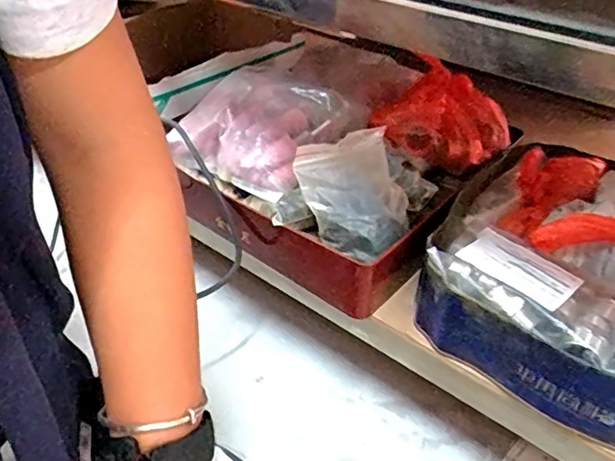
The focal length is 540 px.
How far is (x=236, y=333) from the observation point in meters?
0.530

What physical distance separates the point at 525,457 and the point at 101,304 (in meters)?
0.359

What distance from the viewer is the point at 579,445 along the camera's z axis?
1.121 ft

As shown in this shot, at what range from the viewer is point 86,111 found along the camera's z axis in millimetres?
235

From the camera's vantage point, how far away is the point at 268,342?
0.527 m

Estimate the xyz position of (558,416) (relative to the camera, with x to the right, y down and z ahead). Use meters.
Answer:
(0.158, 0.117, 0.339)

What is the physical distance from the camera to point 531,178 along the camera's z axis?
46.6cm

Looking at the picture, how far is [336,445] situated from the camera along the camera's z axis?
17.40 inches

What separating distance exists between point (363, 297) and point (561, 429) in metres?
0.153

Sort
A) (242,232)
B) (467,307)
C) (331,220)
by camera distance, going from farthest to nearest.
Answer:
(242,232) > (331,220) > (467,307)

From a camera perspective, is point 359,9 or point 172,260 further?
point 359,9

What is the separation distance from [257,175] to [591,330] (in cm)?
26.1

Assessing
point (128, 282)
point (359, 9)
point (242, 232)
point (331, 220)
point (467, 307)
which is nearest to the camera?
point (128, 282)

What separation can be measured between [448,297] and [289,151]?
17.5cm

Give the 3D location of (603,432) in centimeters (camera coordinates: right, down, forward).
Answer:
(17.8, 12.1, 32.4)

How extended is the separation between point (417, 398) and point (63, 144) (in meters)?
0.370

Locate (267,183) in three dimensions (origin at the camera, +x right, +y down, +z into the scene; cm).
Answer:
(-3.2, -3.7, 43.0)

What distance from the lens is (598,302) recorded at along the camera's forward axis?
0.340 m

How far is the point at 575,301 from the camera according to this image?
34.2 centimetres

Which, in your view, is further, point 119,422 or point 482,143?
point 482,143

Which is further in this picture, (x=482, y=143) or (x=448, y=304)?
(x=482, y=143)

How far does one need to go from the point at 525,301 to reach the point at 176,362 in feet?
0.698

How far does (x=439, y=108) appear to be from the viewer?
18.92 inches
